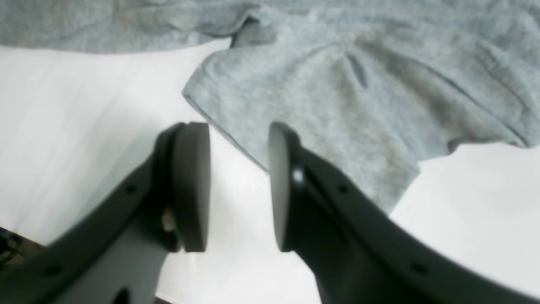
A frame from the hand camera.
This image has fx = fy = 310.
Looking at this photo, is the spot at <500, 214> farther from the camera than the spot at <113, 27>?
Nope.

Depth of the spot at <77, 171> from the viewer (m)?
0.222 meters.

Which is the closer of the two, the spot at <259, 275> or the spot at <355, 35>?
The spot at <259, 275>.

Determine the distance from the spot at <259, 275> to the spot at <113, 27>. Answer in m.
0.234 meters.

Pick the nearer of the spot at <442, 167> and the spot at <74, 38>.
The spot at <442, 167>.

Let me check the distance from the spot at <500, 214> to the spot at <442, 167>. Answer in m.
0.043 meters.

